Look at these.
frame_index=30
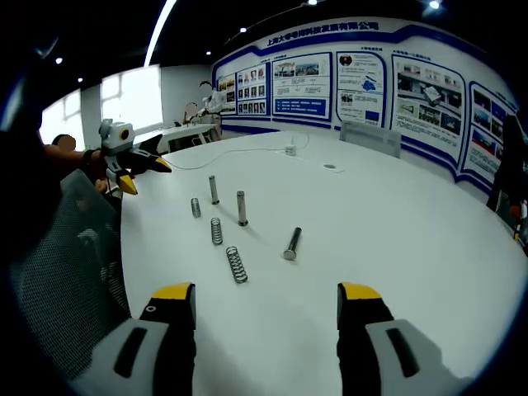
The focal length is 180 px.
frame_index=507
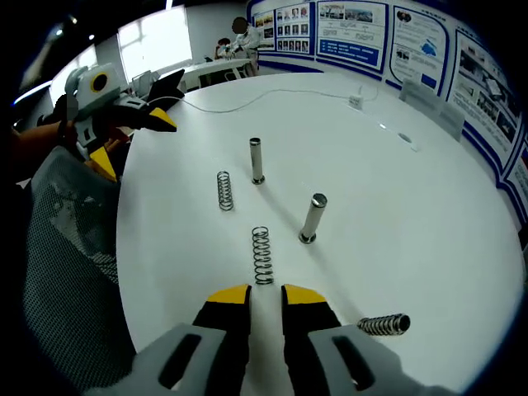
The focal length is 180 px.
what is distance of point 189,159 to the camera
252 mm.
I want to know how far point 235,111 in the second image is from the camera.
362 mm.
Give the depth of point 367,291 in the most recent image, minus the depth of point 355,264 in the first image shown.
-80 mm.
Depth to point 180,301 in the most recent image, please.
127 mm.
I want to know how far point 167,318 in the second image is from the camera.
114 mm.
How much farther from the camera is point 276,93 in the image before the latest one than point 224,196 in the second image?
2320 mm.
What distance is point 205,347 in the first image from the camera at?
117 mm.
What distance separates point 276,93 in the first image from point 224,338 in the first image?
3127 mm.
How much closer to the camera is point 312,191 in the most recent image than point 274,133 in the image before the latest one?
918 mm.
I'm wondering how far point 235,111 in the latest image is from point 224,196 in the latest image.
262 mm.
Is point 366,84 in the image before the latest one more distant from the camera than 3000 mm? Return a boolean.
False
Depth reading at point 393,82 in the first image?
1204 mm.
